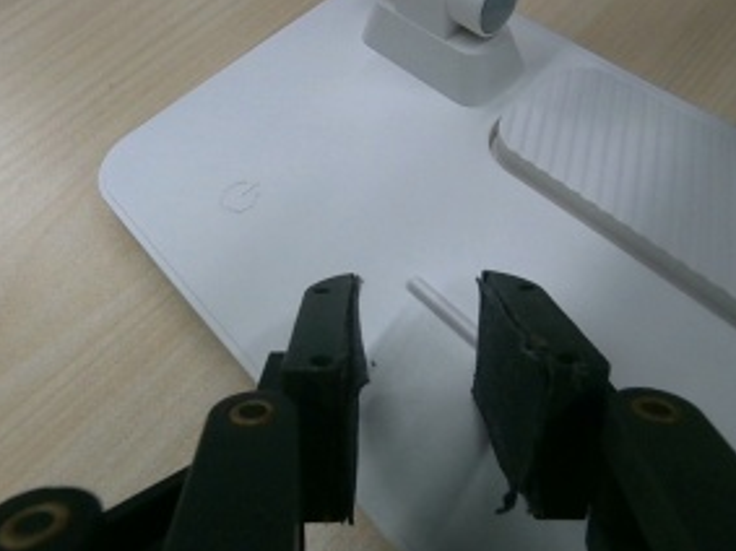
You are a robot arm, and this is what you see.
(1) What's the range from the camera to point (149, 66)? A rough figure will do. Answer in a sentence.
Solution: The camera depth at point (149, 66) is 20 cm.
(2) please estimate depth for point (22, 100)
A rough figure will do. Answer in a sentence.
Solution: Looking through the camera, point (22, 100) is about 19 cm away.
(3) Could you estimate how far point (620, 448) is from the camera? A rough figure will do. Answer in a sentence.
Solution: Relative to the camera, point (620, 448) sits at a depth of 6 cm.
